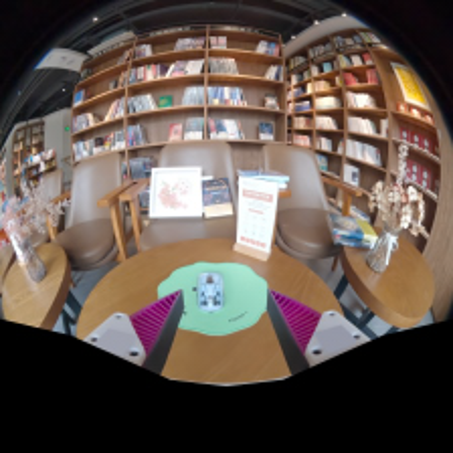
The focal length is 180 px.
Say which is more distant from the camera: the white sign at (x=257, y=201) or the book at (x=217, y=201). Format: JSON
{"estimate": "book"}
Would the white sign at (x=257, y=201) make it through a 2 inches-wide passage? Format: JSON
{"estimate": false}
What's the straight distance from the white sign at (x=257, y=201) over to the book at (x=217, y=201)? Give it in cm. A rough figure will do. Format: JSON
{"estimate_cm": 55}
